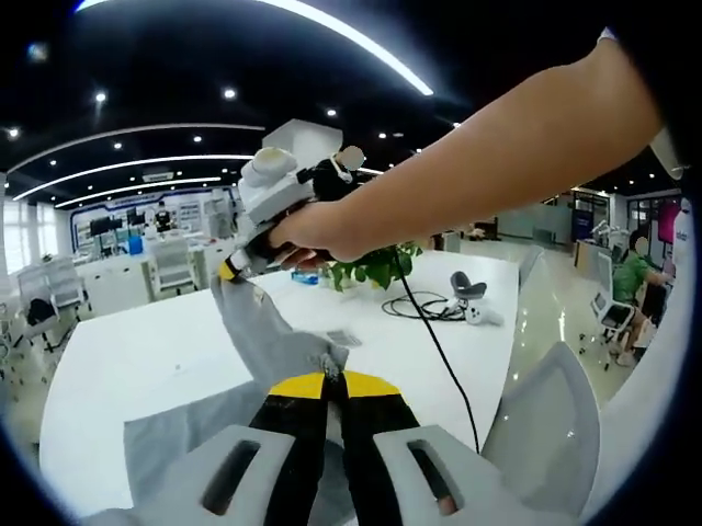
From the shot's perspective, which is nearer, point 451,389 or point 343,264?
point 451,389

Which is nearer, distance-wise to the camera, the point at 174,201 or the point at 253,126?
the point at 253,126

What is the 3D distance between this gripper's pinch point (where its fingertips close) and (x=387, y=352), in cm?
46.8

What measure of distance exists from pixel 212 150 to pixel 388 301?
5.276m

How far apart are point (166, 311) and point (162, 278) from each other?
193.8cm

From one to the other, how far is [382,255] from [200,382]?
2.266 feet

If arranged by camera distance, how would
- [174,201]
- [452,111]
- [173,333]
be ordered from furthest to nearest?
[174,201] > [452,111] > [173,333]

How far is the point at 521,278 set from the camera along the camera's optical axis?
104.9 cm

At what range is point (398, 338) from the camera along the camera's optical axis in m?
0.615

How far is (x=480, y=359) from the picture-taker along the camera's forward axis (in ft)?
1.547

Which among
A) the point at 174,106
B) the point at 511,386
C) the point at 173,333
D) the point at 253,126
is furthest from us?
the point at 253,126

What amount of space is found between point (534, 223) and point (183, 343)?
7342 millimetres

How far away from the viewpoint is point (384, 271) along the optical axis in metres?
0.820

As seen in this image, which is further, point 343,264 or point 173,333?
point 343,264

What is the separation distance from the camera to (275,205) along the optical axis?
0.241 meters

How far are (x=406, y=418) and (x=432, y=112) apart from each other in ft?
13.595

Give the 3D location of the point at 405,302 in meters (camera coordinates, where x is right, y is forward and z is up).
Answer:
(0.229, 0.848, -0.126)

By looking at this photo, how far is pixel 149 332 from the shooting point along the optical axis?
0.562m

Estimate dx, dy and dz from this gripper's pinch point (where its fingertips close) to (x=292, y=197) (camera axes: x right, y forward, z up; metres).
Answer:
(-0.054, 0.120, 0.129)

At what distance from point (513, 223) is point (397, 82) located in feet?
17.254

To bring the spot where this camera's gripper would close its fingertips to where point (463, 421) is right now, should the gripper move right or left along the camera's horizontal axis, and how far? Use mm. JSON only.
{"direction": "right", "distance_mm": 214}

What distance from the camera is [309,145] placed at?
325.3 centimetres

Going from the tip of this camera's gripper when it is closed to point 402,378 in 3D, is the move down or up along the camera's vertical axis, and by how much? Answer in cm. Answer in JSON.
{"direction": "down", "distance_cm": 18.4}

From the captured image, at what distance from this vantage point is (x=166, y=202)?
15.322 feet

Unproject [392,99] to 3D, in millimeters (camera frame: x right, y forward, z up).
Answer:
(716, 2738, 2534)

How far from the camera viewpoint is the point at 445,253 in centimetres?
179.5

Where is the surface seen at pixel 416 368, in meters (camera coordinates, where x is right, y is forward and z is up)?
(0.164, 0.479, -0.226)
